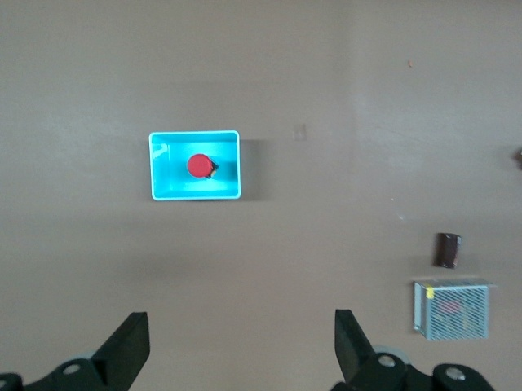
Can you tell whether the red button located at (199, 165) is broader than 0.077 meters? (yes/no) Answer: No.
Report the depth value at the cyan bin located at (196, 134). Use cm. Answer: 53.0
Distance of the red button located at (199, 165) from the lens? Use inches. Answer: 19.8
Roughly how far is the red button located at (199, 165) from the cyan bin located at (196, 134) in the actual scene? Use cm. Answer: 6.2
